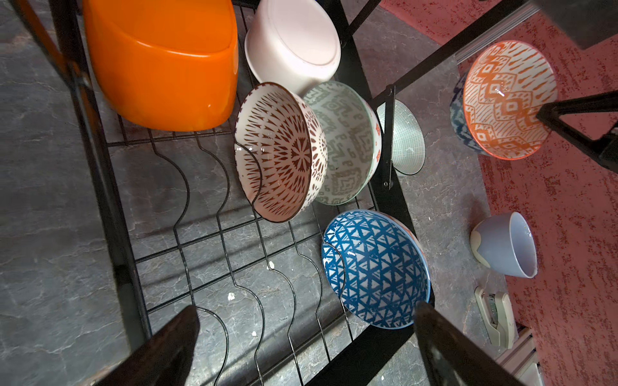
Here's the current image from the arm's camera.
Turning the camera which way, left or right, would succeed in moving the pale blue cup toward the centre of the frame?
right

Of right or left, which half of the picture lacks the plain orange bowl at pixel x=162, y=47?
right

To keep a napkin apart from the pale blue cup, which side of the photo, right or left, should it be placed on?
left

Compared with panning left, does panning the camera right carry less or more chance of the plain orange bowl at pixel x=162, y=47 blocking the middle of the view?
less

